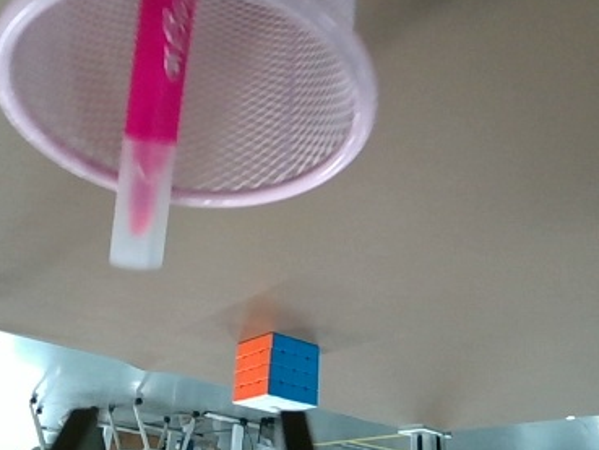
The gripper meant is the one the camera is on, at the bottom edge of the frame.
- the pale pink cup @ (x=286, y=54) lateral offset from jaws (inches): 1 to the right
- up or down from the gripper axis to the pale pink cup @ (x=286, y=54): up
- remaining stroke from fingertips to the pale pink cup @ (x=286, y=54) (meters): 0.03
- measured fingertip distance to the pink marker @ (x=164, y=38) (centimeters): 10
